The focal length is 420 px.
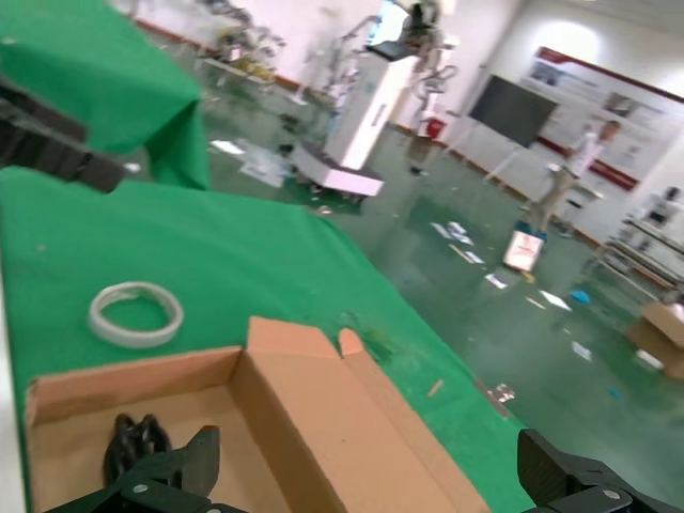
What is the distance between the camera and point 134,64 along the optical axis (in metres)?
1.11

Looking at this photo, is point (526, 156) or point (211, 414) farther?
point (526, 156)

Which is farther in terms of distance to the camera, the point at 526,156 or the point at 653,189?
the point at 526,156

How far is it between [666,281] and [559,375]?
3885 millimetres

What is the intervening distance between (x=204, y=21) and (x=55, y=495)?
19.293 ft

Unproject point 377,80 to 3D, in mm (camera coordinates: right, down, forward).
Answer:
(230, -1227, 2864)

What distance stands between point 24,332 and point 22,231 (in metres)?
0.17

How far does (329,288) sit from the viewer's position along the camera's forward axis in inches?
27.93

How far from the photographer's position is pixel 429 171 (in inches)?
235.29

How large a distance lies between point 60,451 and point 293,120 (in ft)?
16.71

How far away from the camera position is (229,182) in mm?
2729

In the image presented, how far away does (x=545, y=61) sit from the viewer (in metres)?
6.53

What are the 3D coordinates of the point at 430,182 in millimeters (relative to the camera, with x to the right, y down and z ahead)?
(1133, -1019, 5530)

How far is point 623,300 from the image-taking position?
4813mm

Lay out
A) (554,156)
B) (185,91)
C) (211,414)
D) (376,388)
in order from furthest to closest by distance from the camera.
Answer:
(554,156)
(185,91)
(376,388)
(211,414)

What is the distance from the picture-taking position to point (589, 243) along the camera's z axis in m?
6.21

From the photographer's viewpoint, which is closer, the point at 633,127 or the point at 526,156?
the point at 633,127

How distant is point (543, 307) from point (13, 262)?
3780 millimetres

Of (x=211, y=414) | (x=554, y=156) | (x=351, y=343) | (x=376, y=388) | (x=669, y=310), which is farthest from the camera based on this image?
(x=554, y=156)

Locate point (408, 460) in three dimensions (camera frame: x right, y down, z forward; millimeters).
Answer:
(71, 222, 460)

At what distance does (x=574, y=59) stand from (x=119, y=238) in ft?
24.68

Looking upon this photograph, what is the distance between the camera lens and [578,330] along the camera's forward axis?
3491 mm

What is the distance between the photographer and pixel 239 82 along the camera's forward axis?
18.036 ft
